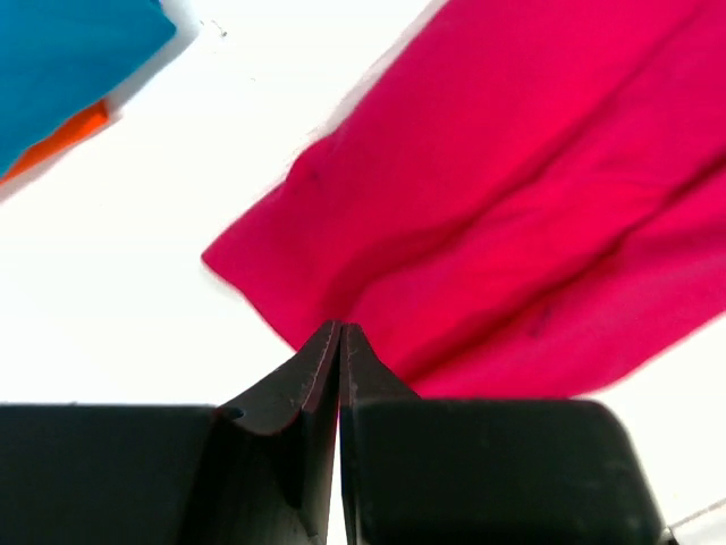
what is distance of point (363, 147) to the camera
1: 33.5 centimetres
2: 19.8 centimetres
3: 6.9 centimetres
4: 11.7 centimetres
2
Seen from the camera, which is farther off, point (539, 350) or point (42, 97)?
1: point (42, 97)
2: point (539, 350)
2
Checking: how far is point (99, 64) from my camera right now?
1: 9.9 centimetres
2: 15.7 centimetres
2
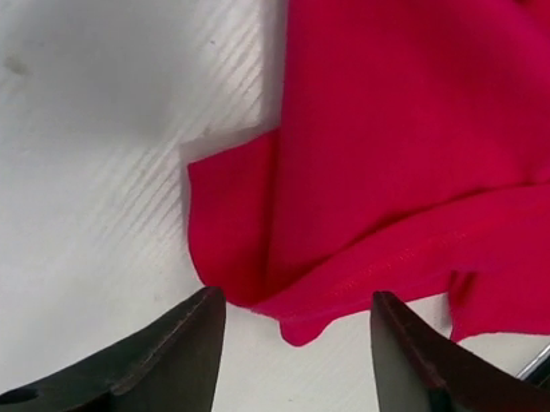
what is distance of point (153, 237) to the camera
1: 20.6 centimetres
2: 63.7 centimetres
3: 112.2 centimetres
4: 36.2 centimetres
1
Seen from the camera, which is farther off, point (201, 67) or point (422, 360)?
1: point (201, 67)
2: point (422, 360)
1
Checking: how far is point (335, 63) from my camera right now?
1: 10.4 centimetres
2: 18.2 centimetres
2
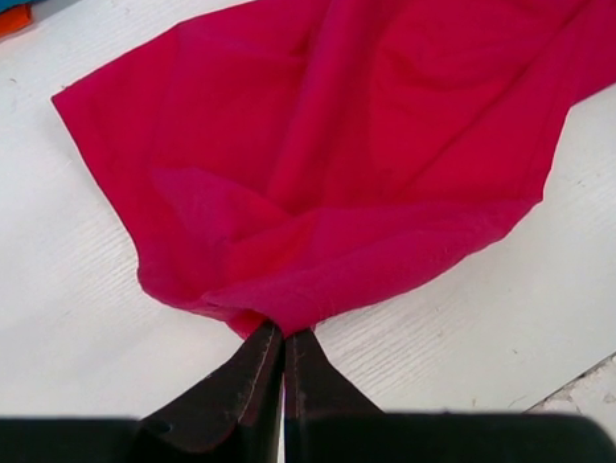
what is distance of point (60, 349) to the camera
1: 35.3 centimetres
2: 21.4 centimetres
1
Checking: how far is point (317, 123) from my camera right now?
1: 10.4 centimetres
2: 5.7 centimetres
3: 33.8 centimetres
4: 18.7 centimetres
3
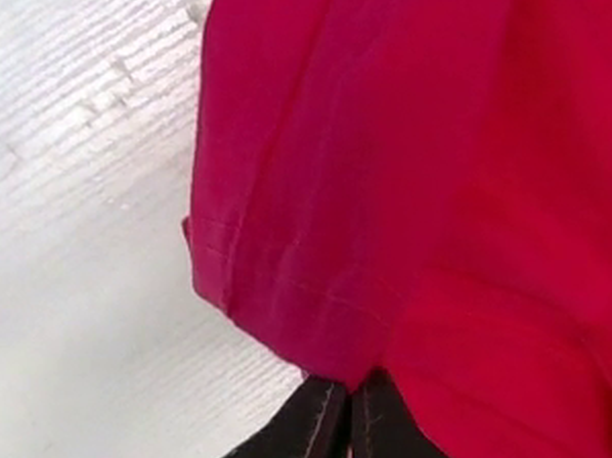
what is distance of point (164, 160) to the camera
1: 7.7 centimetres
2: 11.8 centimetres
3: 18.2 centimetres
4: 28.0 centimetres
4
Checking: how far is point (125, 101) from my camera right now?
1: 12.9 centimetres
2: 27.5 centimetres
2
